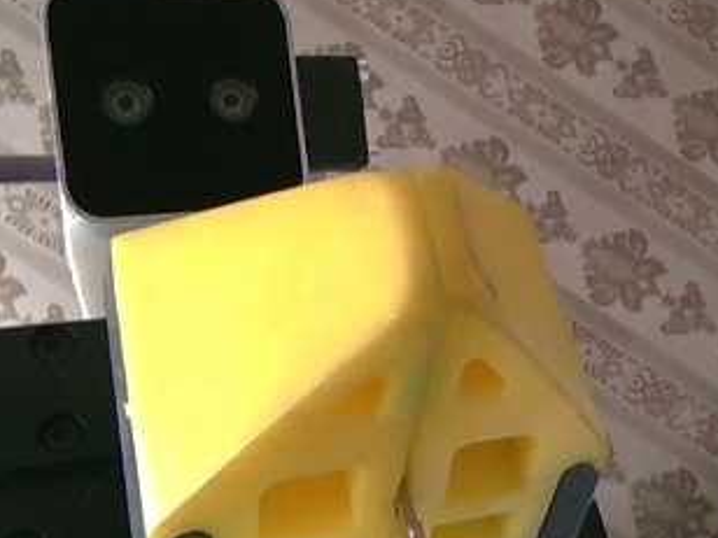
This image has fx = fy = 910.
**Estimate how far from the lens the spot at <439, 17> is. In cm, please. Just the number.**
74

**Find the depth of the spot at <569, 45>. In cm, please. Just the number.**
73

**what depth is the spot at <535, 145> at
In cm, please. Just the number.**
73

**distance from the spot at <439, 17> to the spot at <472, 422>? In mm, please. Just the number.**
685

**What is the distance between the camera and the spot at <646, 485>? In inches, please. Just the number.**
28

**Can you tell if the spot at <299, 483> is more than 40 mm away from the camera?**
Yes

